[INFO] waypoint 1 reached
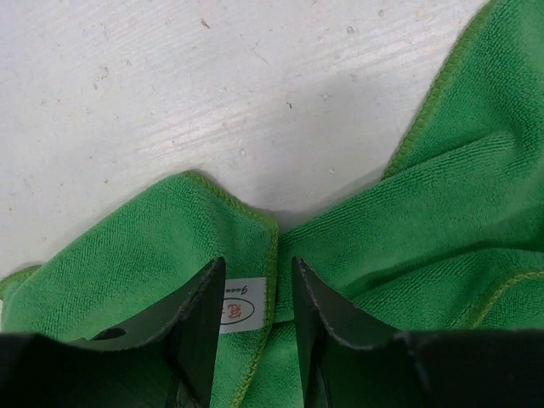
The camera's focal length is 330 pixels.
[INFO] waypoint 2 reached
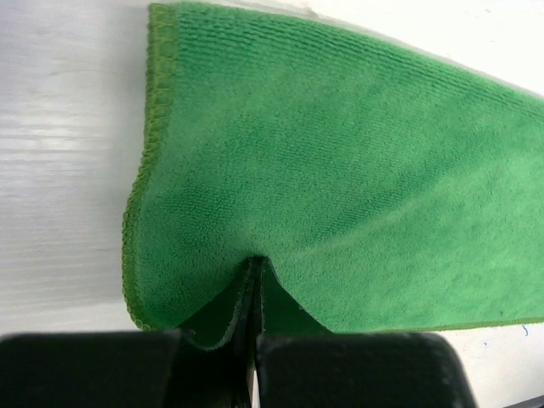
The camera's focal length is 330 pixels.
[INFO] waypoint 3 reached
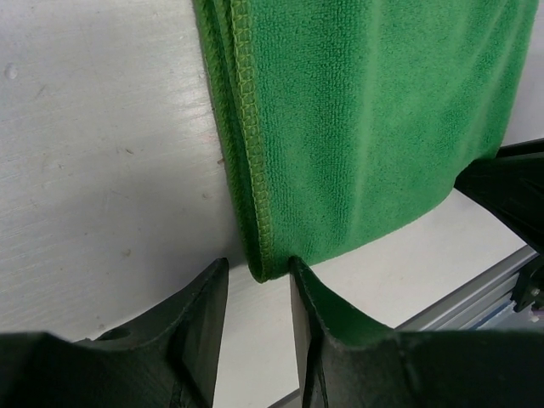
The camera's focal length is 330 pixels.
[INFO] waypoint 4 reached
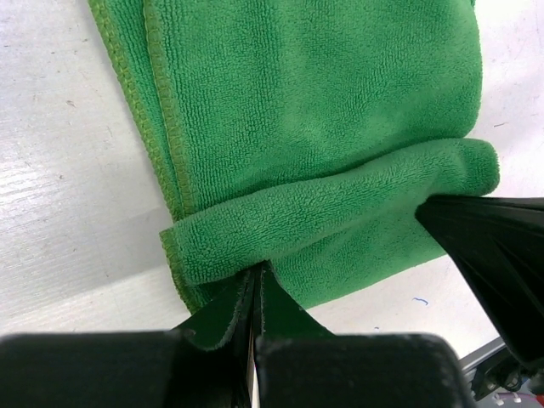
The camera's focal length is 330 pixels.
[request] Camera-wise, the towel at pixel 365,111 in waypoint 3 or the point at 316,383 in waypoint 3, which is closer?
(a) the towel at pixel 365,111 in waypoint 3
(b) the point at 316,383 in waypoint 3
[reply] (b)
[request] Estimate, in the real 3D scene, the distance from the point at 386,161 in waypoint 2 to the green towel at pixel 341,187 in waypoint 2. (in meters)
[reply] 0.022 m.
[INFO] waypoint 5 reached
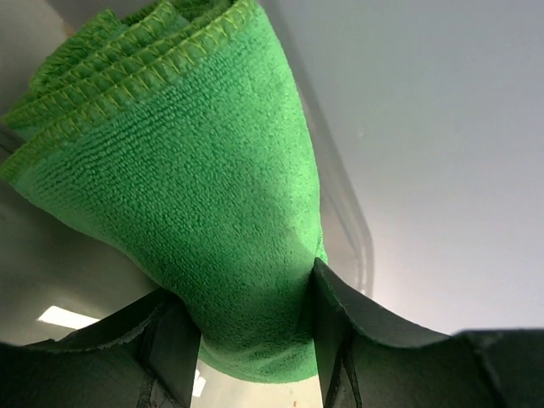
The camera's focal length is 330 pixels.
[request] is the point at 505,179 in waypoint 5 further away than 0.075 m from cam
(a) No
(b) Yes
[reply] (b)
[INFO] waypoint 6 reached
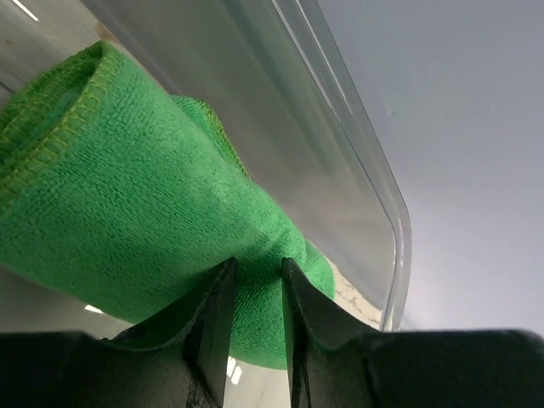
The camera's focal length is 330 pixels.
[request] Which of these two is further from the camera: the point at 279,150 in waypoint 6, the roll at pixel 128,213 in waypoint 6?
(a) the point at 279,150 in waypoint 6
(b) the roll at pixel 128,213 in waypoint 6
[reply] (a)
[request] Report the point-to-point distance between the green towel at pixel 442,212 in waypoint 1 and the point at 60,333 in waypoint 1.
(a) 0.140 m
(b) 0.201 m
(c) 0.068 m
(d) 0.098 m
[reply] (b)
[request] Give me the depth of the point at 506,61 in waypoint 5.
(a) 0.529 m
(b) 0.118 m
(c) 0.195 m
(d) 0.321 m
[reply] (b)
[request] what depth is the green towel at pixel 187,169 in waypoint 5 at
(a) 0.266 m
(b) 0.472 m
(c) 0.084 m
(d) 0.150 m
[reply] (c)
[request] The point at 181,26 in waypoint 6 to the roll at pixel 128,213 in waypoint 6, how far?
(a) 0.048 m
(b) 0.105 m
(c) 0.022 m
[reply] (b)
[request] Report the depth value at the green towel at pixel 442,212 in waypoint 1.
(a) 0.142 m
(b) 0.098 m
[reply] (a)
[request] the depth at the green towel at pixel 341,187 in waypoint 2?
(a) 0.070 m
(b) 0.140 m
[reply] (b)
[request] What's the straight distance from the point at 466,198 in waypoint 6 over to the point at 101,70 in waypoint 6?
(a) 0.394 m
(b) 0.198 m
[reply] (b)
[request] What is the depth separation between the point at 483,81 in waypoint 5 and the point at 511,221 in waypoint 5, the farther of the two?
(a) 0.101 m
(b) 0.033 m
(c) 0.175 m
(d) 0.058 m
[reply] (d)
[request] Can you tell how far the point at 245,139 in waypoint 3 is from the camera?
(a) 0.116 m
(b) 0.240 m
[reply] (a)
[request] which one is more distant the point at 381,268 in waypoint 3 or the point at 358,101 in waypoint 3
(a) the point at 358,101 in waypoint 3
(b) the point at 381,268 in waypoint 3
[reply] (b)
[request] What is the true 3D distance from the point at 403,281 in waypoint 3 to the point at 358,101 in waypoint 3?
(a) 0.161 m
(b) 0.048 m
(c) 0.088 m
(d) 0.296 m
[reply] (a)
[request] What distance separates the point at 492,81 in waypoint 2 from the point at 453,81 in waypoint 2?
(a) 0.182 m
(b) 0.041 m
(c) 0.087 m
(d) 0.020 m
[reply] (d)
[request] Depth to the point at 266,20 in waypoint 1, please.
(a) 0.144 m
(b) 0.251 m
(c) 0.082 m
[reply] (a)
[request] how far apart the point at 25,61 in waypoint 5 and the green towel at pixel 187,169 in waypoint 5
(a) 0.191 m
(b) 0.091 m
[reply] (b)
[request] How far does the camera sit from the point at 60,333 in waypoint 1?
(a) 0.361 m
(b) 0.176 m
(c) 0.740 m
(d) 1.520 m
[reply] (b)
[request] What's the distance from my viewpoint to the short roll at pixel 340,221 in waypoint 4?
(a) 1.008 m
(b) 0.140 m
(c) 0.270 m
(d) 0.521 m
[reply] (b)
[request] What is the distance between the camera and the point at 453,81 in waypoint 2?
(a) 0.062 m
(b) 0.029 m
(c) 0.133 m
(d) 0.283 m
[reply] (c)
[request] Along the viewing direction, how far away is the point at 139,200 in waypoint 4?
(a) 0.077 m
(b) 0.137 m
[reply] (b)
